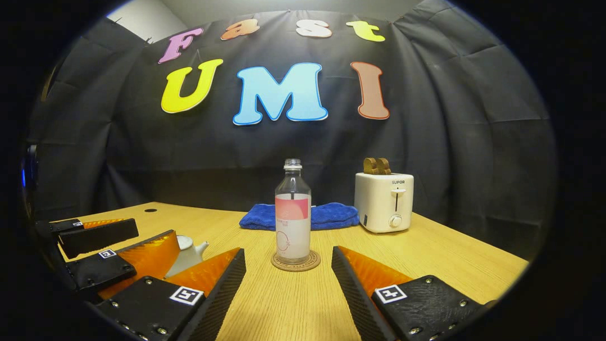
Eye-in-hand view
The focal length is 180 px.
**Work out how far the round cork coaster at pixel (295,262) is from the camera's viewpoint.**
roughly 26.3 centimetres

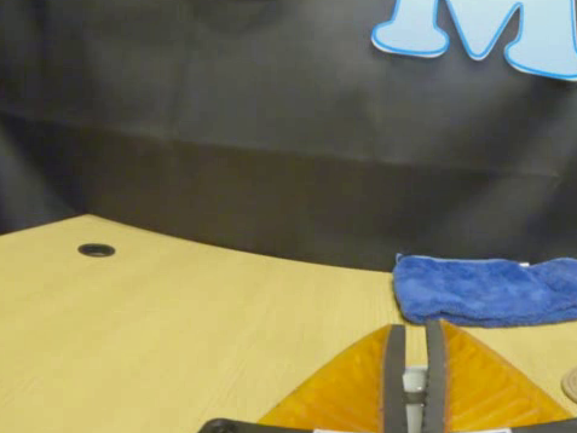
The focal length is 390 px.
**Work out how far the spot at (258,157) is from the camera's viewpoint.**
roughly 52.6 centimetres

